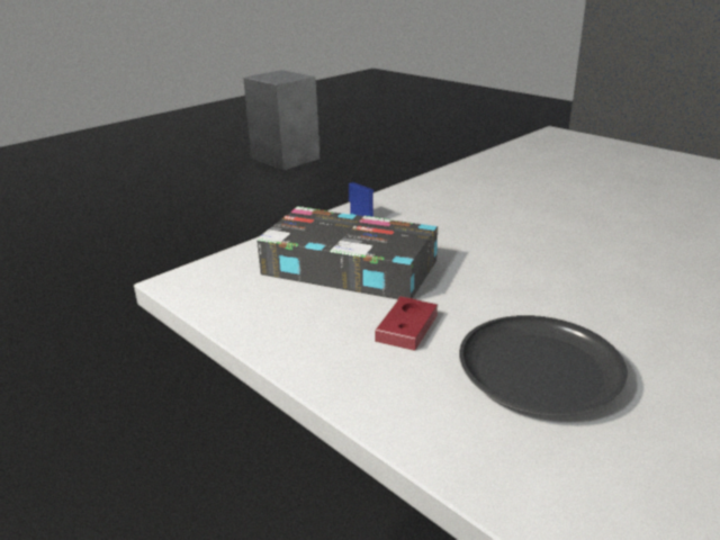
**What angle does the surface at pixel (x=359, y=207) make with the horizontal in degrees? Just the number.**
90

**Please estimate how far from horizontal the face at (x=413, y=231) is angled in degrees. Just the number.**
0

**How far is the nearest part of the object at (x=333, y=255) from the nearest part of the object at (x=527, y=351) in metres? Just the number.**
0.100

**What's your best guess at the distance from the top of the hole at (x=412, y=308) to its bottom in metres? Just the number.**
0.007

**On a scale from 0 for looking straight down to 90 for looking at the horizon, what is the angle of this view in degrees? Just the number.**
62

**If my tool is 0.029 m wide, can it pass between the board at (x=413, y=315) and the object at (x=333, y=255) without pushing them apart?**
No

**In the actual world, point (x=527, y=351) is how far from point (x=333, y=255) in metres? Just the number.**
0.245

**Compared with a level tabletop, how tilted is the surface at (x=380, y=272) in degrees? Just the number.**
90

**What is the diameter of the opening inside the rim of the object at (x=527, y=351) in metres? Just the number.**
0.145

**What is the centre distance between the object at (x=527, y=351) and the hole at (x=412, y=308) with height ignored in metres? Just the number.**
0.151

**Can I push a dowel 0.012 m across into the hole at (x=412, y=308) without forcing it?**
Yes

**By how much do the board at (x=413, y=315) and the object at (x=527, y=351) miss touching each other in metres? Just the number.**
0.045

